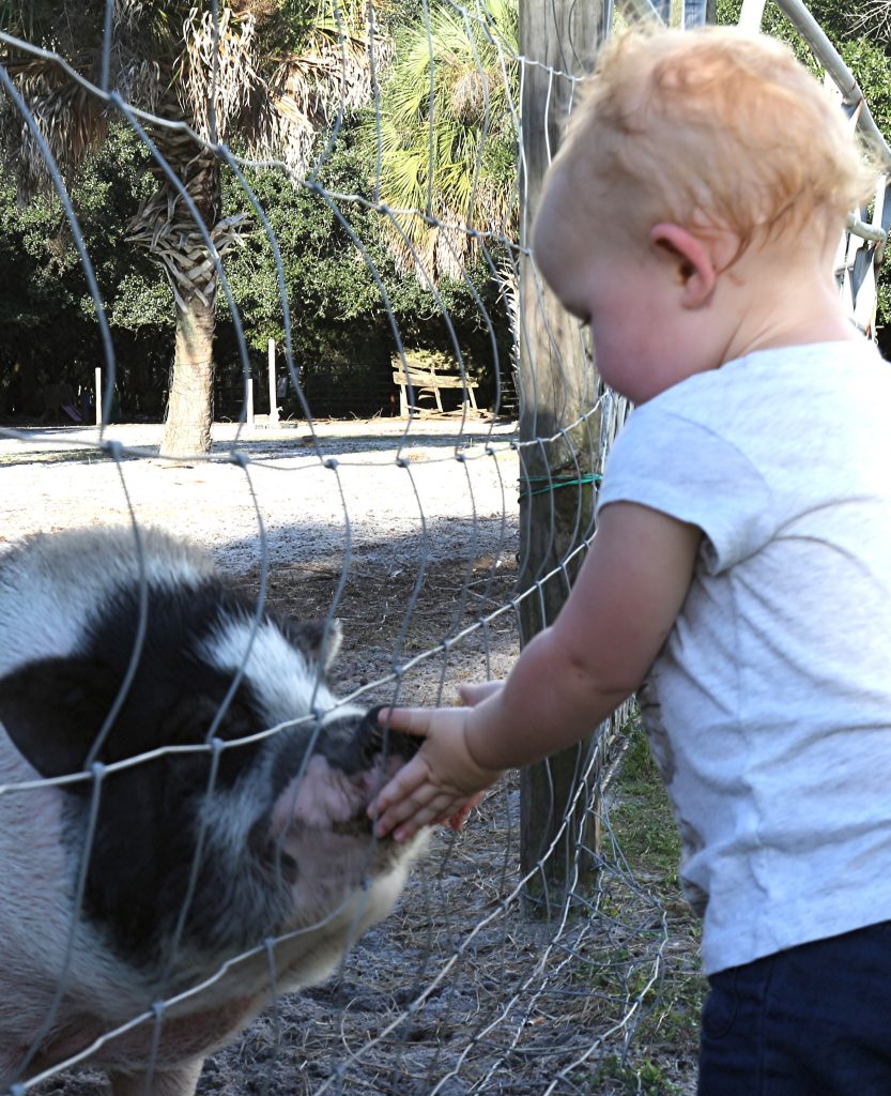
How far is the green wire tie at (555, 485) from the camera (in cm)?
255.3
